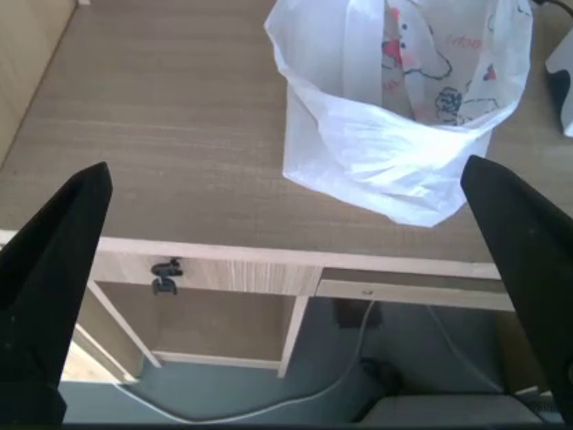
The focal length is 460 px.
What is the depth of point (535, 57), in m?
0.509
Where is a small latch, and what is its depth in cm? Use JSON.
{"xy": [167, 269], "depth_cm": 42.4}
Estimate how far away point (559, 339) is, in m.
0.088
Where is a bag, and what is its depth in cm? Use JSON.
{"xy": [400, 25], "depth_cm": 50.4}
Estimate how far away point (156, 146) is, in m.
0.442
